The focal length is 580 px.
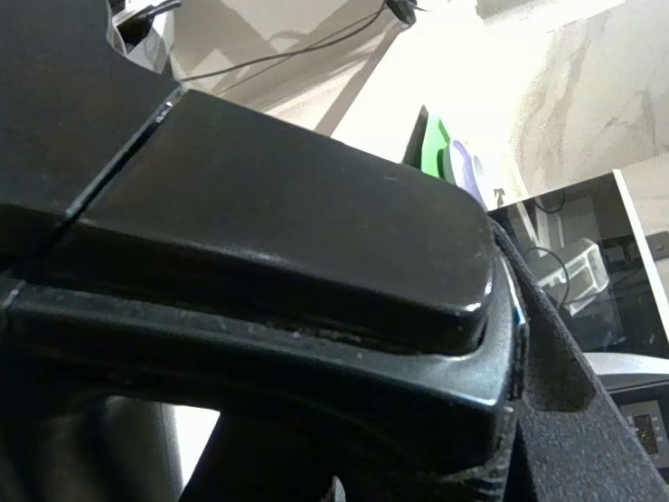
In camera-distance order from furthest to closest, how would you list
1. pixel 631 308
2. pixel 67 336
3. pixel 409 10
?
pixel 409 10, pixel 631 308, pixel 67 336

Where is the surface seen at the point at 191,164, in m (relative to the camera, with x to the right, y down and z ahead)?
(-0.016, -0.010, 0.066)

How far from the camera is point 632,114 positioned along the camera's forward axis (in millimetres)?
1380

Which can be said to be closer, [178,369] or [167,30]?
[178,369]

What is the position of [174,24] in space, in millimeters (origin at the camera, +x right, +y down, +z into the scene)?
(-410, -583, 1532)

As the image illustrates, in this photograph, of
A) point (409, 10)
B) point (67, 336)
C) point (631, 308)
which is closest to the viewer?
point (67, 336)

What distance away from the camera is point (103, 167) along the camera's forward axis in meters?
0.061

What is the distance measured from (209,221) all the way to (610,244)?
0.673 metres

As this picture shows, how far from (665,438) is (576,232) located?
0.309 m

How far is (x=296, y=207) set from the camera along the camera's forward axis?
65 mm

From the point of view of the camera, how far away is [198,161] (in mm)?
67

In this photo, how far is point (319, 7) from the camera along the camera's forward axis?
1.410 m

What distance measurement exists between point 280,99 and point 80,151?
51.89 inches

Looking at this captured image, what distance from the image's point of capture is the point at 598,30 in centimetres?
130.2

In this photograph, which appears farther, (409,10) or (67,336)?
(409,10)

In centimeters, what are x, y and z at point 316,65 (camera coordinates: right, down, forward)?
(-3.9, -43.1, 137.4)

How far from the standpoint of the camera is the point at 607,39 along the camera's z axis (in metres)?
1.306

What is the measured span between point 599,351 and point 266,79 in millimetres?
1151

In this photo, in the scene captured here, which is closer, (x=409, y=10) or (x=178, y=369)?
(x=178, y=369)

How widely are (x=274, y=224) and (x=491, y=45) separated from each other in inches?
61.48

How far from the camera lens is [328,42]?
57.06 inches

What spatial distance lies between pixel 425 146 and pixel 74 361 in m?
0.935

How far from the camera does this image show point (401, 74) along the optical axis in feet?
3.328
